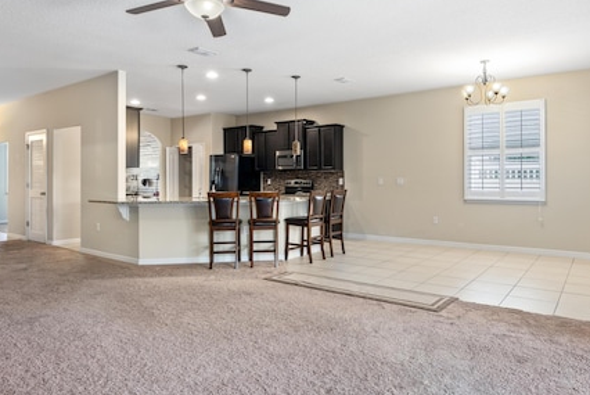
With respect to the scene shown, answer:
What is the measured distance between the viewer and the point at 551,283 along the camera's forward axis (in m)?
4.31

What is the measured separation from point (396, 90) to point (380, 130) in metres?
0.83

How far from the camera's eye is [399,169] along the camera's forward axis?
7273 mm

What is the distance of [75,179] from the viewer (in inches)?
305

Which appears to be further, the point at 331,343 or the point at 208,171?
the point at 208,171

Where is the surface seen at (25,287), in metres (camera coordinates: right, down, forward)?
(-2.77, 0.92, 4.62)

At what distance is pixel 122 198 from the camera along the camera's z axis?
5.92m

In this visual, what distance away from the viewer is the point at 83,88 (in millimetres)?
6622

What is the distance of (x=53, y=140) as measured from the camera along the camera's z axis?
24.1 feet

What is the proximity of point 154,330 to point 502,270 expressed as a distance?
387 centimetres

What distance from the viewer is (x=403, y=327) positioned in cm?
313

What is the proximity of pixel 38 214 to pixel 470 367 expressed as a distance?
794 centimetres

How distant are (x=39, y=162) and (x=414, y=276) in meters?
6.76

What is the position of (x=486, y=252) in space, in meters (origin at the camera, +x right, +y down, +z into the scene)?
(2.85, 0.81, 6.10)

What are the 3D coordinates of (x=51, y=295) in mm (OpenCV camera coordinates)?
(-2311, 931, 4267)

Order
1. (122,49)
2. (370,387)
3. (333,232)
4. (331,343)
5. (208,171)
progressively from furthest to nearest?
(208,171) → (333,232) → (122,49) → (331,343) → (370,387)

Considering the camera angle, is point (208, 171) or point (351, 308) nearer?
point (351, 308)

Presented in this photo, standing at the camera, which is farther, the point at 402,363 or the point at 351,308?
the point at 351,308

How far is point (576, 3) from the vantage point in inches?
134

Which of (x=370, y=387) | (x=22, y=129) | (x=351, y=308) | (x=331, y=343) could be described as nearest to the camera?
(x=370, y=387)

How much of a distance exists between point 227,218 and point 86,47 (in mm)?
2538

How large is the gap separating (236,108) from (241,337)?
22.4 ft

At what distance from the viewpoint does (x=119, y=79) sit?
5.96m
